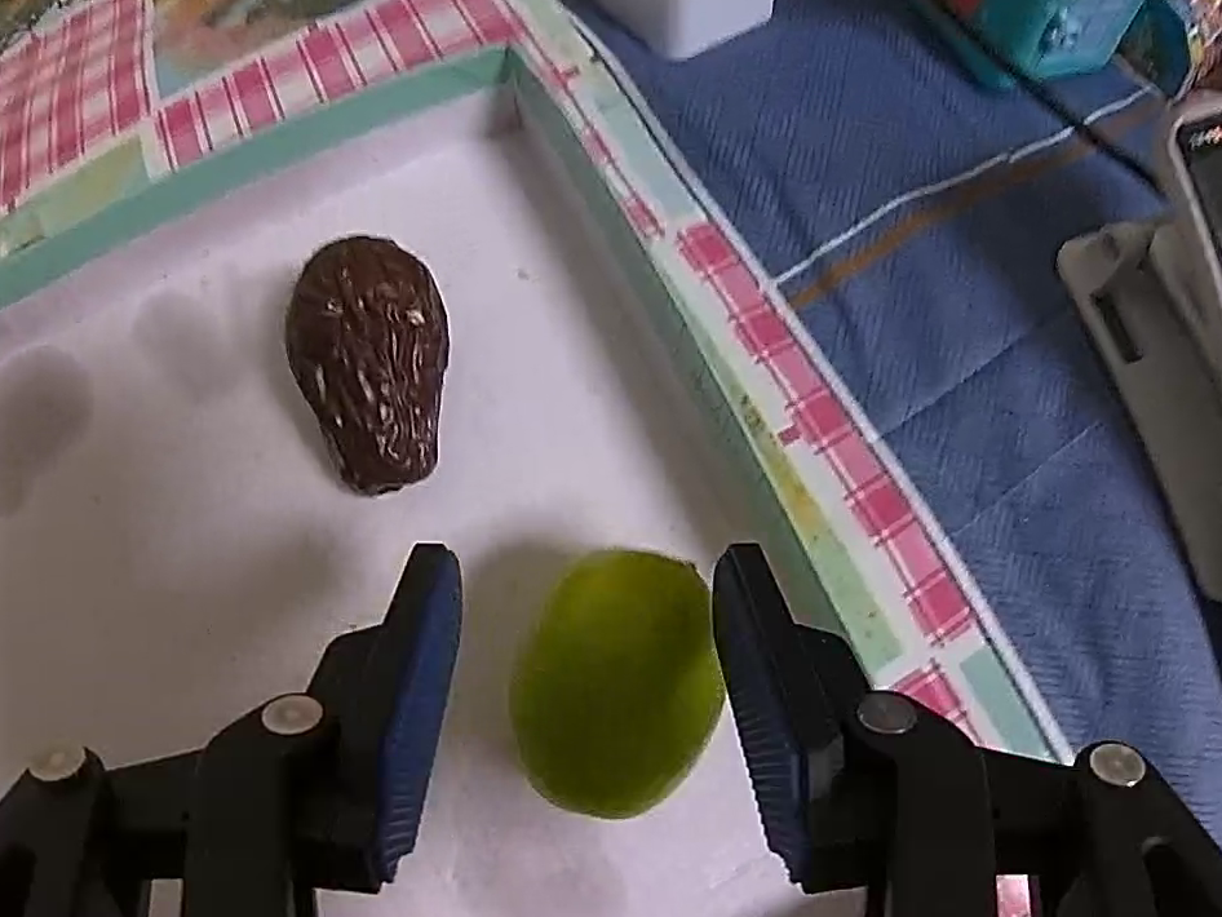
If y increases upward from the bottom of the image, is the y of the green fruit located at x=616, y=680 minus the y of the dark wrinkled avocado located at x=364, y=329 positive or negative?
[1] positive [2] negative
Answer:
2
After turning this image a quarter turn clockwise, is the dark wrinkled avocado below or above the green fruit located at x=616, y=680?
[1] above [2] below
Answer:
1
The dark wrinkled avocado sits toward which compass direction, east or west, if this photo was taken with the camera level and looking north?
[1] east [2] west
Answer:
2
